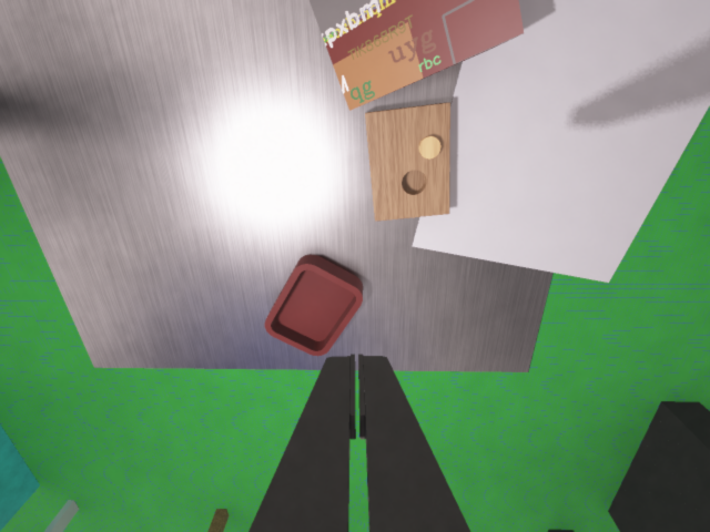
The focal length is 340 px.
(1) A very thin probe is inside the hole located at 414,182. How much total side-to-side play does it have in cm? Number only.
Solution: 2.2
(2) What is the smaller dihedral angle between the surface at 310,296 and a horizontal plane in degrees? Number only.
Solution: 0
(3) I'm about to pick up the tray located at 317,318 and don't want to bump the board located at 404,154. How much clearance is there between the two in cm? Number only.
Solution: 6.9
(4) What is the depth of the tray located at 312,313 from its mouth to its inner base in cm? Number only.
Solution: 1.8
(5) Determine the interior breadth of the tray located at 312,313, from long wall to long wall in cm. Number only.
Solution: 6.5
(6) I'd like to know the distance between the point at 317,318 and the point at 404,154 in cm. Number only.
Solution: 20.1
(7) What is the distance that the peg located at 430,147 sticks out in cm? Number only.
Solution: 0.7
